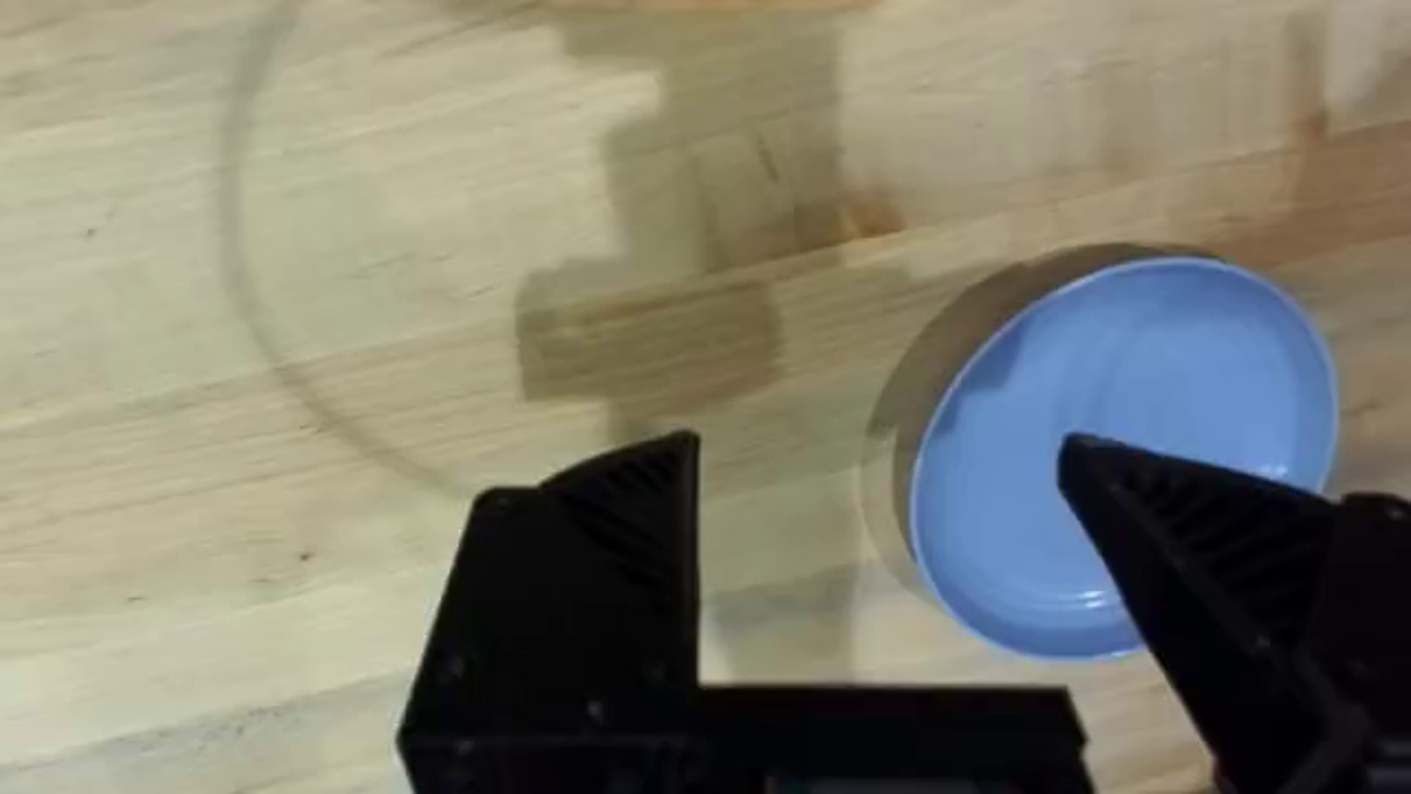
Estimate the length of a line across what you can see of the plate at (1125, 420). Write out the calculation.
Real size ≈ 17.1 cm
Opposite edges: (942, 599), (1286, 296)
Size in the image = √((1286 − 942)² + (599 − 296)²) = 458 px
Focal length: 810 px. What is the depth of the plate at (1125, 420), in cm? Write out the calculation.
Depth = focal length × real size / size in the image = 810 × 17.1 / 458 = 30.2 cm
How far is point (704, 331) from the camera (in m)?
0.312
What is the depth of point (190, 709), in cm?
33.9
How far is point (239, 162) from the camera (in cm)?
27.9
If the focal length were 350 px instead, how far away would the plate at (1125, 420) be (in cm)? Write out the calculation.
Depth = focal length × real size / size in the image = 350 × 17.1 / 458 = 13.1 cm
